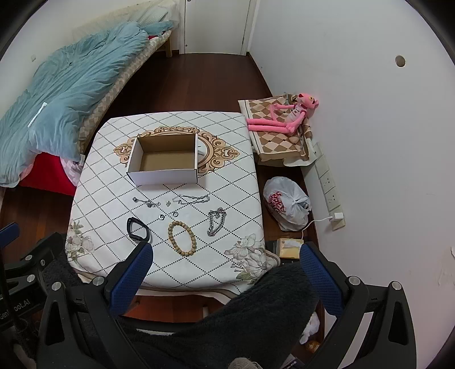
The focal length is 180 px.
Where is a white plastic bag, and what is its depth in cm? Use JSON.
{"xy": [287, 202], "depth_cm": 76.3}
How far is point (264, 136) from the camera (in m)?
0.884
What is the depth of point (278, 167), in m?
1.015
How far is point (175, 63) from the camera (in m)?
1.657
